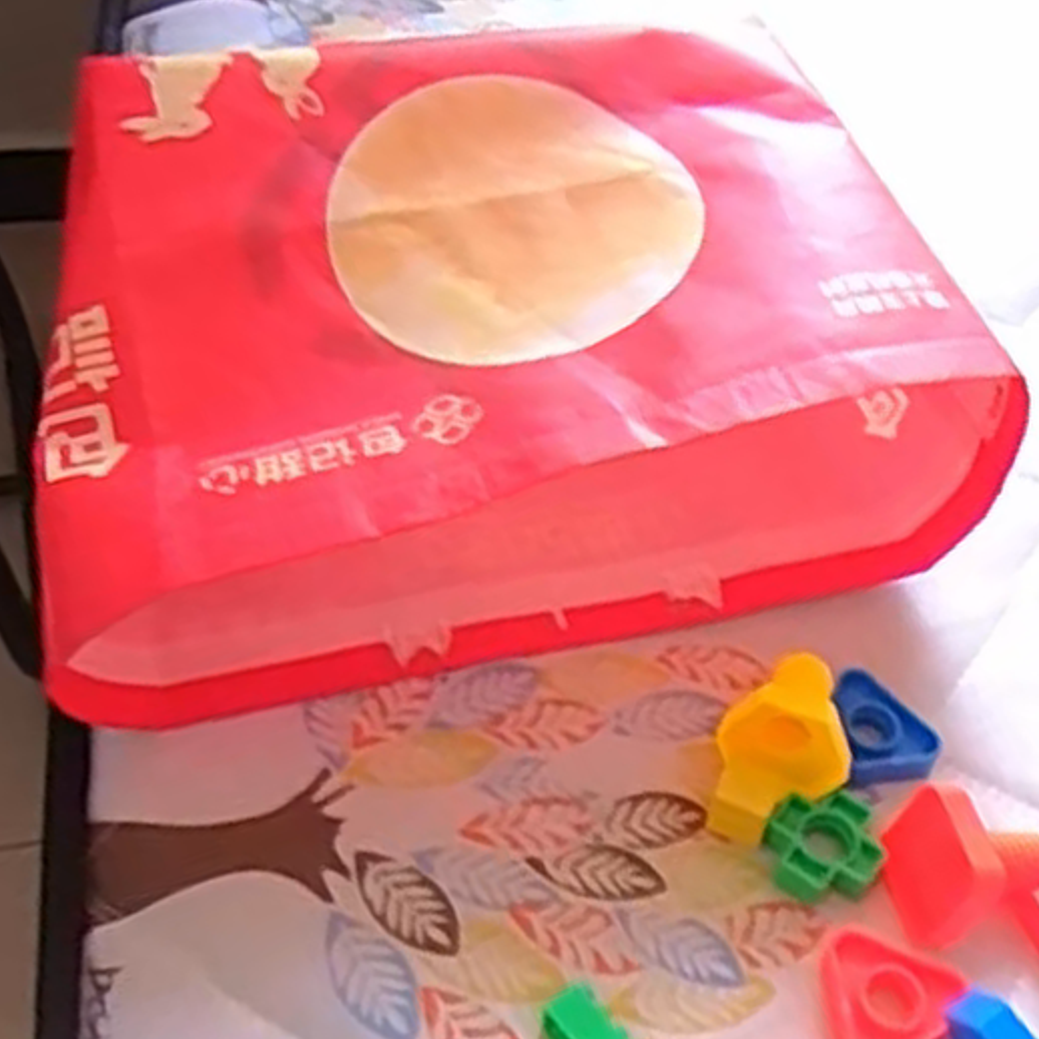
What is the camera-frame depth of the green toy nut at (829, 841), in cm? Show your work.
Edges: (761, 847), (881, 847)
Actual size across the view ≈ 4.2 cm
Apparent size = 881 − 761 = 120 px
Focal length ≈ 1390 px
Depth = focal length × actual size / apparent size = 1390 × 4.2 / 120 = 48.6 cm
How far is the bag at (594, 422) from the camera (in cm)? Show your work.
Edges: (41, 403), (1030, 403)
Actual size across the view ≈ 40.5 cm
Apparent size = 1030 − 41 = 989 px
Depth = focal length × actual size / apparent size = 1390 × 40.5 / 989 = 56.9 cm
